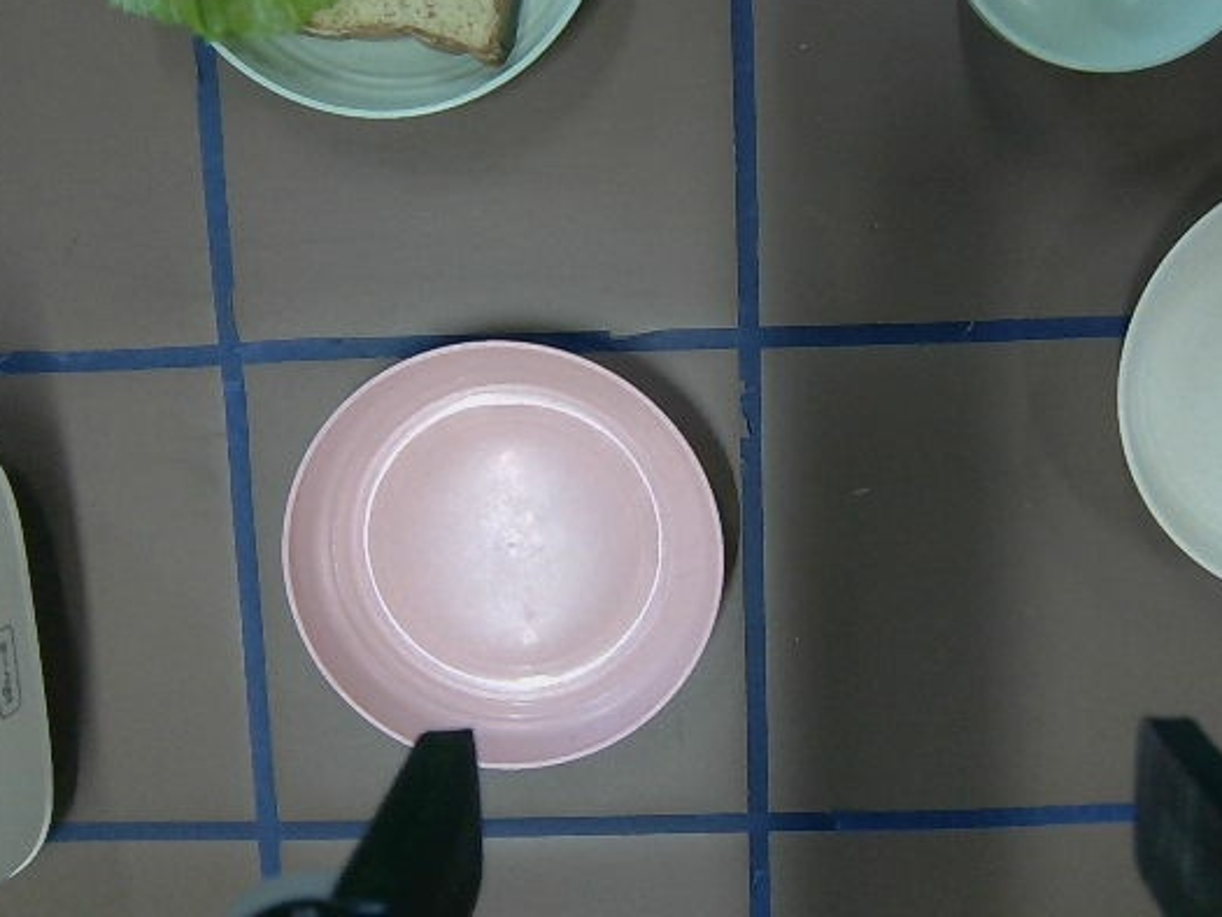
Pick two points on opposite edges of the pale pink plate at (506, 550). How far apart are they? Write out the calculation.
True size ≈ 20.5 cm
Opposite edges: (291, 493), (715, 611)
Size in the image = √((715 − 291)² + (611 − 493)²) = 440 px
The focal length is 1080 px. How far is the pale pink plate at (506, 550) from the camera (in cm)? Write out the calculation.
Distance from the camera = focal length × true size ÷ size in the image = 1080 × 20.5 ÷ 440 = 50.3 cm
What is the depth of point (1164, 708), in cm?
52.2
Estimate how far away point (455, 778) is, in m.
0.135
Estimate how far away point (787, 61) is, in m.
0.485
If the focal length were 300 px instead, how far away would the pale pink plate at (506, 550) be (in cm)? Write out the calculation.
Distance from the camera = focal length × true size ÷ size in the image = 300 × 20.5 ÷ 440 = 14.0 cm
